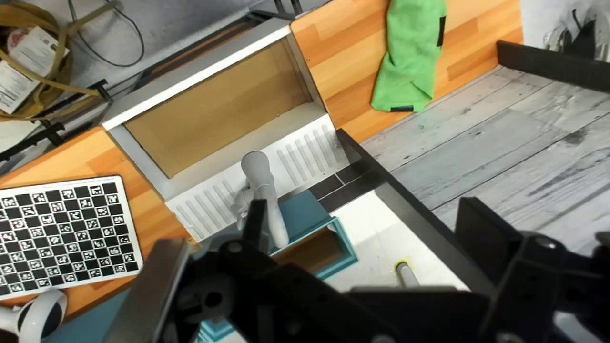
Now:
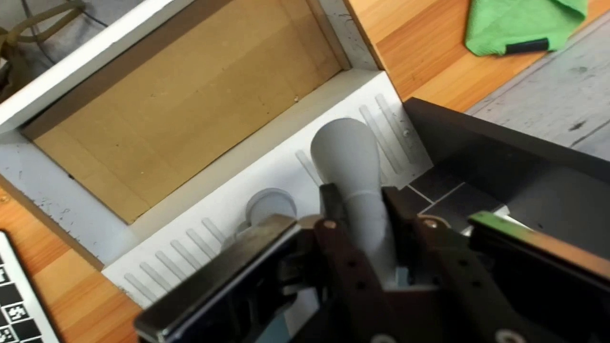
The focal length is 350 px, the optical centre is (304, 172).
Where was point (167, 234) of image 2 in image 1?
[202, 187]
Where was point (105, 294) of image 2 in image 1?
[165, 215]
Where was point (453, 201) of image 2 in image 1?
[355, 184]
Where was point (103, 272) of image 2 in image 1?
[165, 203]
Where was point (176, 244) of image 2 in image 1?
[207, 192]
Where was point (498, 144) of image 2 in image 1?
[366, 162]
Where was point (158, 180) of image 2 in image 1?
[191, 154]
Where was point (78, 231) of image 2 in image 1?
[152, 180]
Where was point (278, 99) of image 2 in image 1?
[268, 113]
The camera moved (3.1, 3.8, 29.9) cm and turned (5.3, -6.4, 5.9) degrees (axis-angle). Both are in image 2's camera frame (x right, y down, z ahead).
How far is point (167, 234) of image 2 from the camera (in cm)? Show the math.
In image 1: (202, 187)
Lens distortion: small
Corrected for the turn = (202, 187) rotated by (-5.3, 6.4, -5.9) degrees = (246, 227)
Parallax in x = 246 - 167 = 79 px
Pixels from centre = 246 - 304 = -58 px
Depth = (focal length · move right - pixels from centre · move ahead) / parallax = (350 · 3.1 - (-58) · 29.9) / 79 = (1085 - (-1734.2)) / 79 = 2819.2 / 79 = 35.7 cm
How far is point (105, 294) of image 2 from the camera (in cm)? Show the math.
In image 1: (165, 215)
Lens distortion: small
Corrected for the turn = (165, 215) rotated by (-5.3, 6.4, -5.9) degrees = (213, 258)
Parallax in x = 213 - 105 = 108 px
Pixels from centre = 213 - 304 = -91 px
Depth = (focal length · move right - pixels from centre · move ahead) / parallax = (350 · 3.1 - (-91) · 29.9) / 108 = (1085 - (-2720.9)) / 108 = 3805.9 / 108 = 35.2 cm
